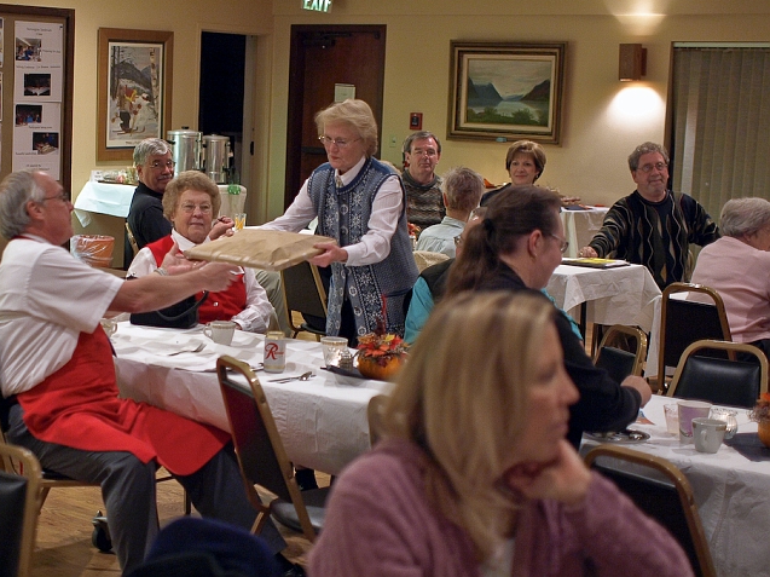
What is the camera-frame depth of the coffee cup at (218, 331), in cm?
363.9
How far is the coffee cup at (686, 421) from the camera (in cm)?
276.6
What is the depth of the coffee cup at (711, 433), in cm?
263.7
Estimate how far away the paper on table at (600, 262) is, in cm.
572.3
